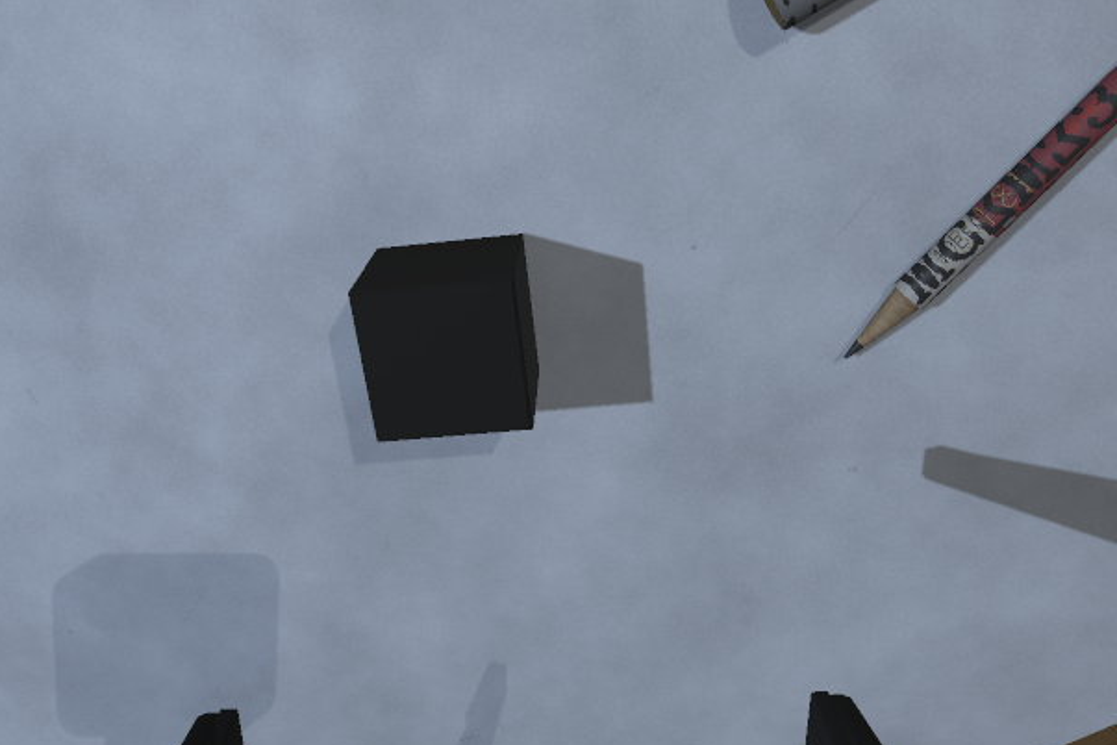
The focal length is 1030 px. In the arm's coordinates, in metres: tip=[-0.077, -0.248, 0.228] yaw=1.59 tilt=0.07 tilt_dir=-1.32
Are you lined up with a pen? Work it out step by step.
Pen: at (997, 208)
Spot straight below the gripper: (555, 314)
Offset right in the picture ≈ 0.114 m
Offset up in the picture ≈ 0.032 m
Picture right, in the arm's axes = (cos(yaw), sin(yaw)) = (cos(1.59), sin(1.59)) = (-0.019, 1.000)
Picture up, in the arm's axes = (-sin(yaw), cos(yaw)) = (-1.000, -0.019)
Move = offset right × picture right + offset up × picture up = 0.114 × (-0.019, 1.000) + 0.032 × (-1.000, -0.019) = (-0.034, 0.113) m
New position = tip + move = (-0.077, -0.248) + (-0.034, 0.113) = (-0.111, -0.135) m
Distance to move = √((-0.034)² + 0.113²) = 0.118 m
Lined up (within 0.02 m)? 0.118 ≥ 0.02, so no
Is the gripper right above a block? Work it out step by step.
Block: at (447, 338)
Spot straight below the gripper: (555, 314)
Offset right in the picture ≈ -0.025 m
Offset up in the picture ≈ 0.008 m (measured parallel to the ground, though from here the point appears below the landing spot)
Picture right, in the arm's axes = (cos(yaw), sin(yaw)) = (cos(1.59), sin(1.59)) = (-0.019, 1.000)
Picture up, in the arm's axes = (-sin(yaw), cos(yaw)) = (-1.000, -0.019)
Move = offset right × picture right + offset up × picture up = -0.025 × (-0.019, 1.000) + 0.008 × (-1.000, -0.019) = (-0.008, -0.025) m
New position = tip + move = (-0.077, -0.248) + (-0.008, -0.025) = (-0.085, -0.273) m
Distance to move = √((-0.008)² + (-0.025)²) = 0.026 m
Lined up (within 0.02 m)? 0.026 ≥ 0.02, so no
